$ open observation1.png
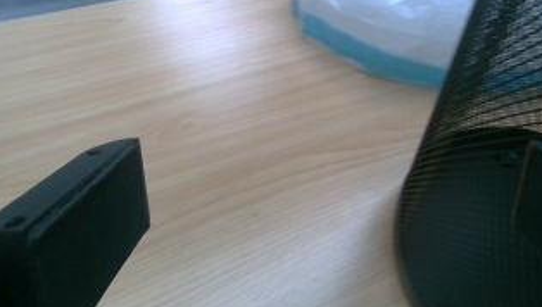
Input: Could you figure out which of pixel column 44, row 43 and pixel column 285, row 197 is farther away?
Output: pixel column 44, row 43
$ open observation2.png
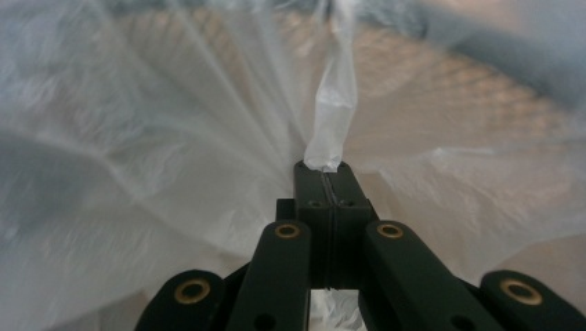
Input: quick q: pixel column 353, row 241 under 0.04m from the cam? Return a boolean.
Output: False
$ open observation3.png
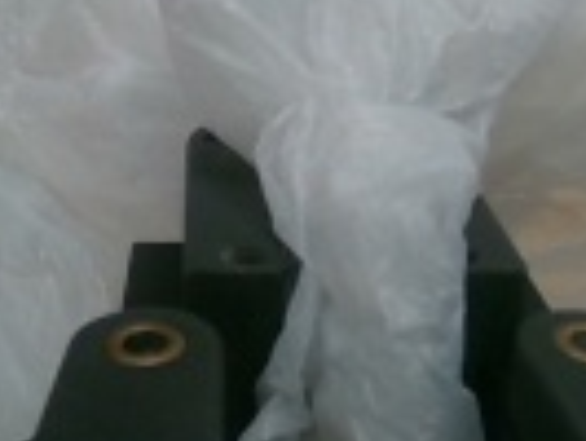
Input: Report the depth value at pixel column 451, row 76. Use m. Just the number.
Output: 0.101
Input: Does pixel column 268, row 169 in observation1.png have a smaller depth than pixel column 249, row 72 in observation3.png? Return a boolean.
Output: False
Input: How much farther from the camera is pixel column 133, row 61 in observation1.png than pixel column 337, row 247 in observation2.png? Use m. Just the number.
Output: 0.259
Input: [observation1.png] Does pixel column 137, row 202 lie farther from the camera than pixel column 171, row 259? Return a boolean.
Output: False
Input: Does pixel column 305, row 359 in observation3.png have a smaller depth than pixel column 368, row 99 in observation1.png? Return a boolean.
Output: True
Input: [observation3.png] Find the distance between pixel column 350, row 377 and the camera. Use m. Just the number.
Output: 0.086
